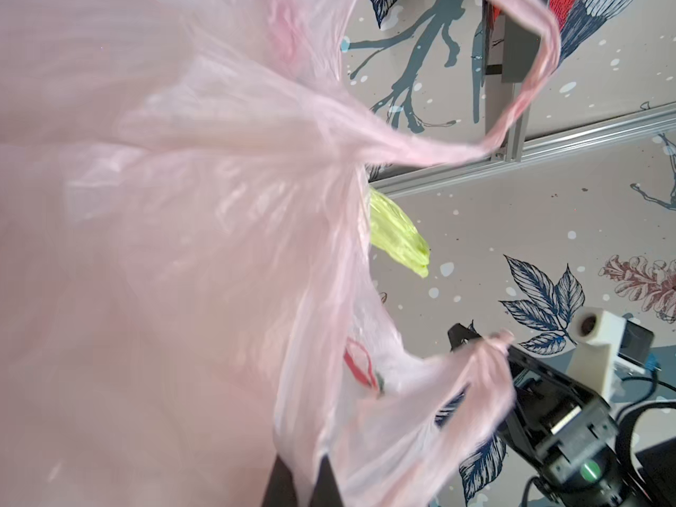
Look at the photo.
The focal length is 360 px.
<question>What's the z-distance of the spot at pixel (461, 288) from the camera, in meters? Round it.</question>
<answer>0.86 m.</answer>
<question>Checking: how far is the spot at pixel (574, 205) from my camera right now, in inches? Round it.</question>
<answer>33 in.</answer>
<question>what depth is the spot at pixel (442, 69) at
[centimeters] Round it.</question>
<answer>70 cm.</answer>
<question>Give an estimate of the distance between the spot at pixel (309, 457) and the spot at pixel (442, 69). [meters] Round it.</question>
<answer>0.75 m.</answer>
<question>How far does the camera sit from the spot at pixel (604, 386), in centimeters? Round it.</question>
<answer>32 cm.</answer>
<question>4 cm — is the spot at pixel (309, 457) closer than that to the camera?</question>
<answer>No.</answer>
